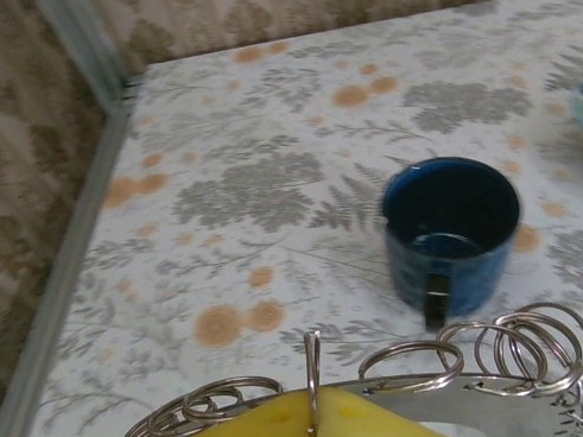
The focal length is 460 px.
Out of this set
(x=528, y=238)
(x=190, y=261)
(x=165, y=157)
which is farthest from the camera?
(x=165, y=157)

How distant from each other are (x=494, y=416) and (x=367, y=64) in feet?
1.643

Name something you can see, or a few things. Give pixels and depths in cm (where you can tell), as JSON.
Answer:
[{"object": "keyring", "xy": [517, 416]}, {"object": "worktop", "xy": [255, 196], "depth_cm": 46.5}]

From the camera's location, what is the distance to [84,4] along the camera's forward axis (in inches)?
24.49

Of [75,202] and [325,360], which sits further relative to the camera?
[75,202]

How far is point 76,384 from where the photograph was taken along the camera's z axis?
37.0 cm

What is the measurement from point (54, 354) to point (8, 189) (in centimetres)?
19.3

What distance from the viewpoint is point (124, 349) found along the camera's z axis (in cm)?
38.2

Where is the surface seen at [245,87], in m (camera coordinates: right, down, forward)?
(-0.058, -0.164, 0.594)

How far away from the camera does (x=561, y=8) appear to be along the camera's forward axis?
1.848 ft

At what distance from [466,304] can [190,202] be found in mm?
288

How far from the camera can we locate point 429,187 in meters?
0.336

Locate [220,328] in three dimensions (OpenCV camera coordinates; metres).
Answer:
(-0.058, 0.090, 0.376)

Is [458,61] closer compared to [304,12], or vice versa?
[458,61]

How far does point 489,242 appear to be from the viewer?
345 mm

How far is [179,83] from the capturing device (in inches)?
24.89

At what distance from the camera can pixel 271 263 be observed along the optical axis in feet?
1.337

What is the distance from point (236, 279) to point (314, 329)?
0.285 ft
